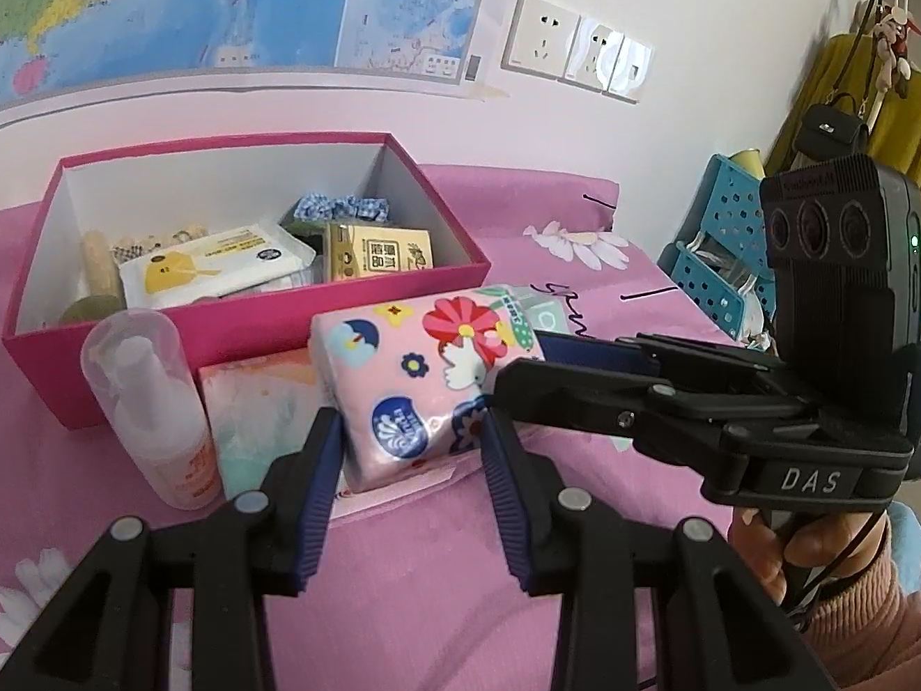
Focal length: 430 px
For someone being photographed and looking back at this camera, is the white wipes pack seen at x=205, y=272 on their left or right? Format: JSON
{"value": "right"}
If a robot told to pick up whichever of the pink floral tissue pack seen at x=428, y=377 or the orange tissue pack seen at x=251, y=412 is on the right grabbed the wrong one, which did it grab? Format: JSON
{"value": "the orange tissue pack"}
If the arm swaps the places of the pink floral tissue pack seen at x=428, y=377 and the orange tissue pack seen at x=251, y=412, which way does the orange tissue pack seen at x=251, y=412 travel in the image, left or right? Format: JSON
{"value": "right"}
Suppose we store range-from-camera for the orange tissue pack seen at x=251, y=412 and the pink floral tissue pack seen at x=428, y=377. Which gets the minimum of the two ranges, the orange tissue pack seen at x=251, y=412 or the pink floral tissue pack seen at x=428, y=377? Format: JSON
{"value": "the pink floral tissue pack"}
A person stands across from the camera looking straight at it. To that person, is the white wipes pack seen at x=205, y=272 on the left or right side of the yellow tissue pack seen at x=379, y=251? Format: JSON
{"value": "right"}
If a cord tied at the lens exactly reached the yellow tissue pack seen at x=379, y=251, would it be too short for the pink floral tissue pack seen at x=428, y=377? Format: JSON
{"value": "no"}
